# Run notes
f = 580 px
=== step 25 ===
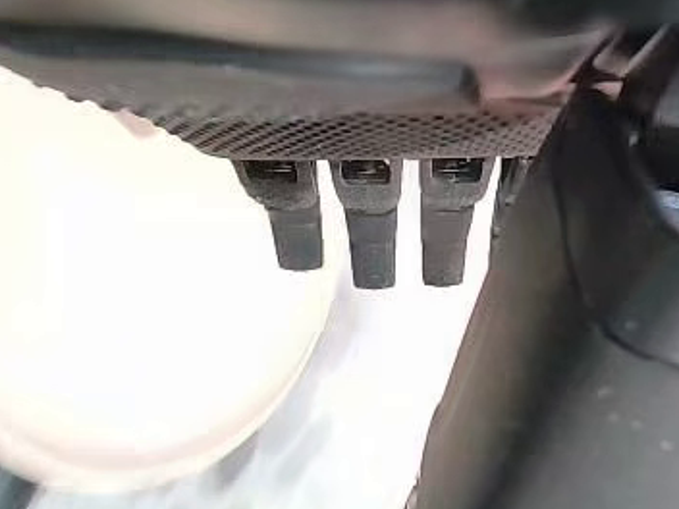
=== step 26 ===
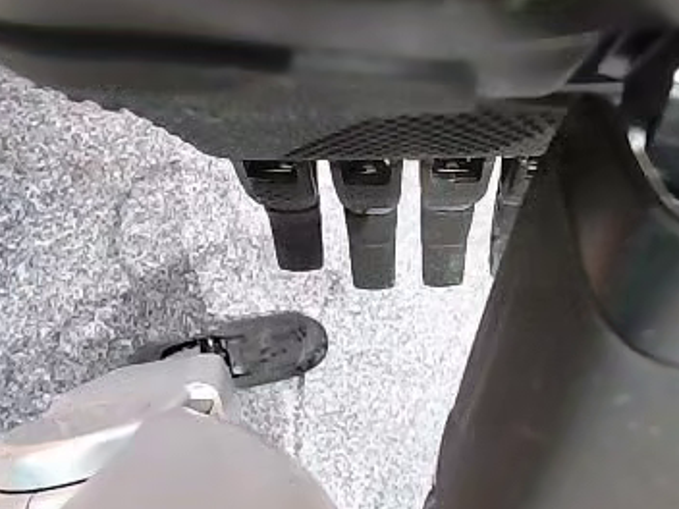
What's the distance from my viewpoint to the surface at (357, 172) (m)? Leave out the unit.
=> 0.128
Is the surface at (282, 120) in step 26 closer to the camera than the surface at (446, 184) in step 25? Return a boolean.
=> true
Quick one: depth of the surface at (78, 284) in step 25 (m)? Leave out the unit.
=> 0.240
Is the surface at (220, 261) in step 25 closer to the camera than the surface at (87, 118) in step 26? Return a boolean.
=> true
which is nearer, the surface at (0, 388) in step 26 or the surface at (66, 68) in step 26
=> surface at (66, 68) in step 26
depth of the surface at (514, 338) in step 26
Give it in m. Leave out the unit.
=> 0.063
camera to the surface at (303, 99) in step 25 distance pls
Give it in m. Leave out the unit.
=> 0.068
